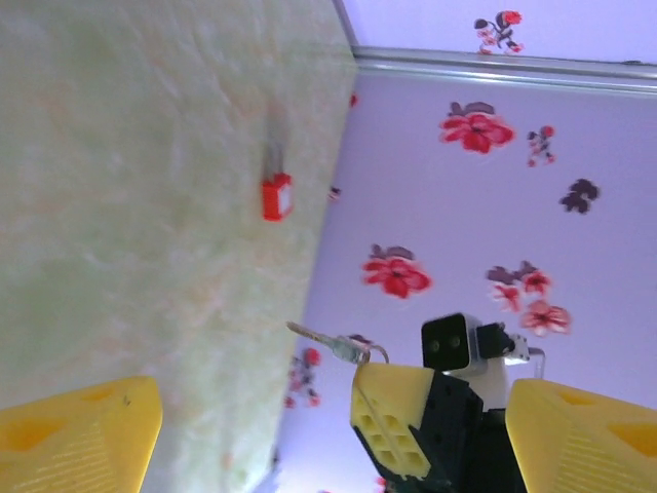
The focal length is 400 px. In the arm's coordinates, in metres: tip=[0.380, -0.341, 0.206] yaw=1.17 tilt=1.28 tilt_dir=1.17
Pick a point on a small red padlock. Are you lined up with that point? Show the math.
Small red padlock: at (275, 195)
Spot straight below the gripper: left of the image
Gap right in the image ~ 0.313 m
Gap up in the image ~ -0.098 m
Image right, in the arm's axes = (cos(yaw), sin(yaw)) = (cos(1.17), sin(1.17)) = (0.390, 0.921)
Image up, in the arm's axes = (-sin(yaw), cos(yaw)) = (-0.921, 0.390)
Move = gap right * image right + gap up * image up = 0.313 * (0.390, 0.921) + (-0.098) * (-0.921, 0.390) = (0.212, 0.250) m
Goal = tip + move = (0.380, -0.341) + (0.212, 0.250) = (0.592, -0.091) m
Distance to move = sqrt(0.212**2 + 0.250**2) = 0.328 m
Lined up (within 0.02 m)? 0.328 >= 0.02, so no
